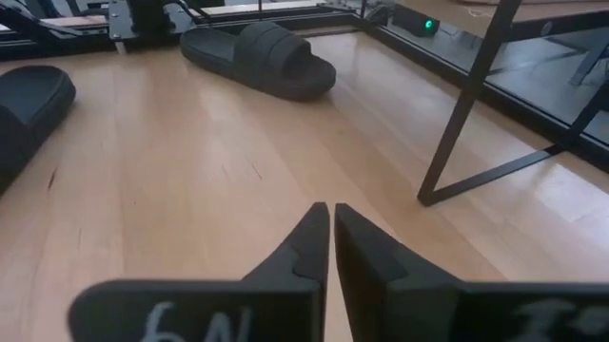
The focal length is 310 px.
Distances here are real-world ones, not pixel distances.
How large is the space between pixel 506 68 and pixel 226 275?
298.3cm

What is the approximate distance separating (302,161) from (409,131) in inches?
5.27

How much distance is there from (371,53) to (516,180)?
1.021 feet

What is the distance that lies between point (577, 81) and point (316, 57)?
9.403ft

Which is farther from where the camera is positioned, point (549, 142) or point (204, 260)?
point (549, 142)

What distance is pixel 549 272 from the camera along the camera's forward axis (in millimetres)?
220

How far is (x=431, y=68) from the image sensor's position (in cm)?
46.8

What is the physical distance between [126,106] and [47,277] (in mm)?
216

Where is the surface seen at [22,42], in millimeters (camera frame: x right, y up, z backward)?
(-386, 176, -421)

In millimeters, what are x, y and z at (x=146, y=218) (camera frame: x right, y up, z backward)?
(-121, -38, -237)

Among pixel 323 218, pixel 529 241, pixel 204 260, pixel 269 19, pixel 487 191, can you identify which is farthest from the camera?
pixel 269 19

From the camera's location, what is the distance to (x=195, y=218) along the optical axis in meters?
0.241

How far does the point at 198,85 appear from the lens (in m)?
0.399

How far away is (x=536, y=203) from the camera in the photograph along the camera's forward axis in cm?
27.1

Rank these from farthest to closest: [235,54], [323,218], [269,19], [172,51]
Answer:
1. [269,19]
2. [172,51]
3. [235,54]
4. [323,218]

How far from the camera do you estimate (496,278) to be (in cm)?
21.4

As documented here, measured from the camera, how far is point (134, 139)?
31.0 centimetres

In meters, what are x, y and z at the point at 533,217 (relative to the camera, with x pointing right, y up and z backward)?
(0.194, -0.040, -0.259)

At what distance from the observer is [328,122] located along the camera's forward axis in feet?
1.150

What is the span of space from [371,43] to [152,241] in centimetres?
48.7

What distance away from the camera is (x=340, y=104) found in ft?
1.257

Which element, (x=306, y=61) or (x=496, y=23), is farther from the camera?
(x=306, y=61)

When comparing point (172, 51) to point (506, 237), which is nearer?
point (506, 237)
